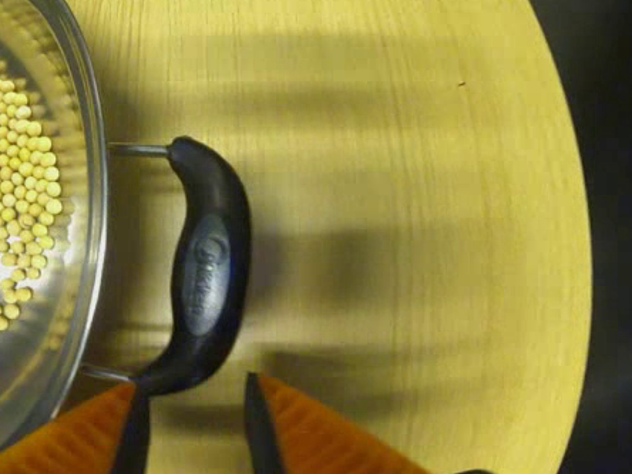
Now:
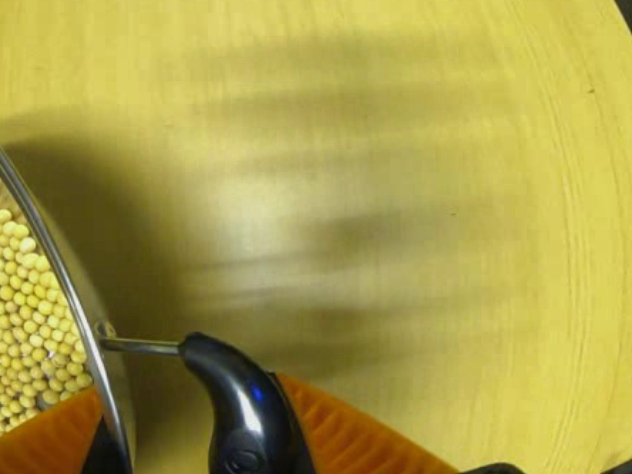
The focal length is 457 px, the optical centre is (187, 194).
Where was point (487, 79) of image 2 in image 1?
[301, 57]
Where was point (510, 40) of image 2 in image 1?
[349, 14]
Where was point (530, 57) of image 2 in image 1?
[374, 35]
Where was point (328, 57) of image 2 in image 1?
[99, 31]
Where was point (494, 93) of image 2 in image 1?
[307, 75]
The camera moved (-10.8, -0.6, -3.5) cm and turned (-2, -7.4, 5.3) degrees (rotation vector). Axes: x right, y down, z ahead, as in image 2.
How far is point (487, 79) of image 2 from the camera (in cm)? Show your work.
In image 1: (301, 57)
Lens distortion: too large to triangulate
Depth: about 22.2 cm
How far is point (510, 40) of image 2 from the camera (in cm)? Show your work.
In image 1: (349, 14)
Lens distortion: too large to triangulate
Depth: about 22.0 cm
